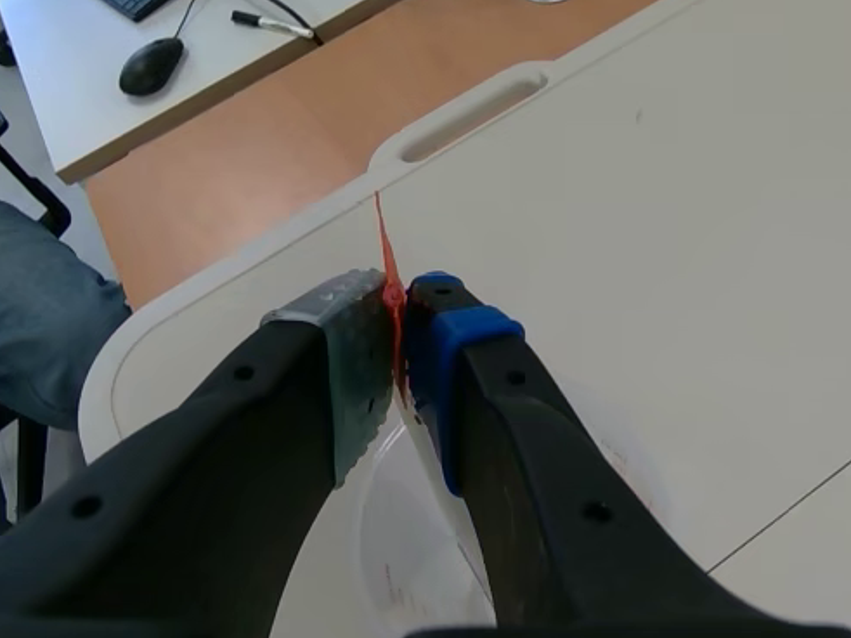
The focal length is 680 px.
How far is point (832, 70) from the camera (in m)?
0.367
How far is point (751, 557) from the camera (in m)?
0.251
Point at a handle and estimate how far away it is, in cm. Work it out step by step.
Pixel: (515, 85)
Endpoints: (370, 169), (549, 64)
Apparent span = √((549 - 370)² + (169 - 64)²) = 208 px
True span ≈ 12.7 cm
Distance = focal length × true span / apparent span = 680 × 12.7 / 208 = 41.5 cm
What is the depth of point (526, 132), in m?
0.388
